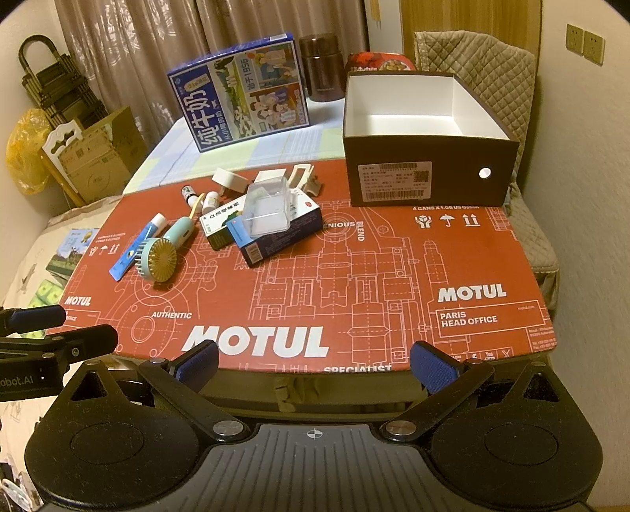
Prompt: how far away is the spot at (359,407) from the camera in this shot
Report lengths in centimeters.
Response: 65.0 cm

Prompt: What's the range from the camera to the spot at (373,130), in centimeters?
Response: 57.1 cm

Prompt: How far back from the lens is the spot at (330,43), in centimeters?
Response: 59.2 cm

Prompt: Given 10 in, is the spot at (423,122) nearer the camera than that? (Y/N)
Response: N

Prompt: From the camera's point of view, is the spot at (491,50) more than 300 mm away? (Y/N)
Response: Y

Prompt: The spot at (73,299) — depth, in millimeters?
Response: 416 mm

